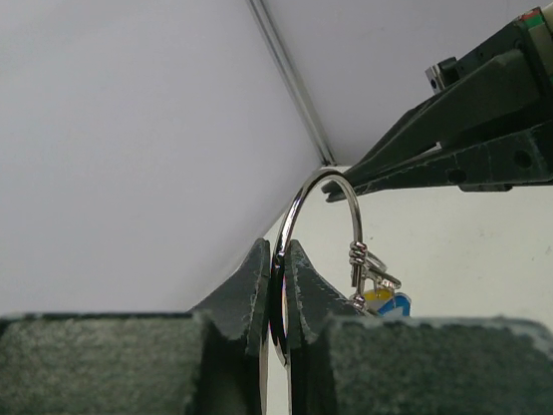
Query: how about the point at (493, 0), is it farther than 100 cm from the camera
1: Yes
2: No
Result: 2
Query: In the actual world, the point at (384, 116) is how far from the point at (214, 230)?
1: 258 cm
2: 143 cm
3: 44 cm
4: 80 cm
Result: 3
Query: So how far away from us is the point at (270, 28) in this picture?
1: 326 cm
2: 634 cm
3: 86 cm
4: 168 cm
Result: 3
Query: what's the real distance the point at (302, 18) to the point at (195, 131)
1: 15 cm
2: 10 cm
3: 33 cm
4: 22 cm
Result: 3
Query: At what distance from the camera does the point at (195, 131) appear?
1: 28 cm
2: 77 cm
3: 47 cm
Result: 2
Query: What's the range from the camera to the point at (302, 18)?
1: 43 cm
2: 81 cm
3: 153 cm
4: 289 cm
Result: 2
